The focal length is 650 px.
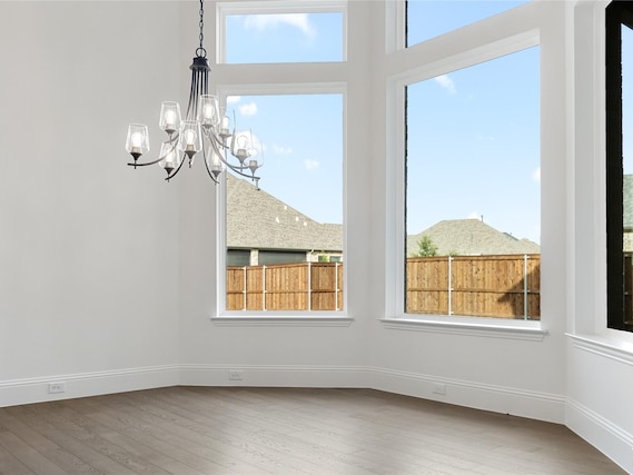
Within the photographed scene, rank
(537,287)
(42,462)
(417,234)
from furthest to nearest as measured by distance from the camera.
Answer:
(417,234) > (537,287) > (42,462)

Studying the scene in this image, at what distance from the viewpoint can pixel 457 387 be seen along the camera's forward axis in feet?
16.7

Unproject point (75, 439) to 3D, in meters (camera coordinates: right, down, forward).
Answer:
(-1.52, 1.27, 4.08)

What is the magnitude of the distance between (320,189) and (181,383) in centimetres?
217

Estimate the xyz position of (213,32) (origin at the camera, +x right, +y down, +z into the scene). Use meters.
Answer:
(-0.95, -1.88, 5.95)

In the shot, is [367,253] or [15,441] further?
[367,253]

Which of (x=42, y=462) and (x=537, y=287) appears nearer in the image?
(x=42, y=462)

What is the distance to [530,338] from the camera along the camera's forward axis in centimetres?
462

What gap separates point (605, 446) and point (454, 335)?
156cm

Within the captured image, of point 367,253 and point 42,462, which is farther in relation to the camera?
point 367,253

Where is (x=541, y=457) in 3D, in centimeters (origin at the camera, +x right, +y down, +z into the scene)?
(129, 126, 370)

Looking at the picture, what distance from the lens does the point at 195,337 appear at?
5.92 m

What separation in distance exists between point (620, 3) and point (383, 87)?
85.3 inches

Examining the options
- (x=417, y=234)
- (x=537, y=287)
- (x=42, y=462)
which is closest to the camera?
(x=42, y=462)

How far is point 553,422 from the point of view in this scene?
4.47 m

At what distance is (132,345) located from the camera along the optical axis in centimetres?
572

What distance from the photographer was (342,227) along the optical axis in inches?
233

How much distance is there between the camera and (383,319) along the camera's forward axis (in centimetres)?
562

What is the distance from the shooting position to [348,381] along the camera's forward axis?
5756 millimetres

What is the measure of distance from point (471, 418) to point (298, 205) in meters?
2.43

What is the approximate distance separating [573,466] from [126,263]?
3897mm

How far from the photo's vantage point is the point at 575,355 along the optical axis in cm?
423

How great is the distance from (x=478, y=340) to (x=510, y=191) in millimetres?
1182
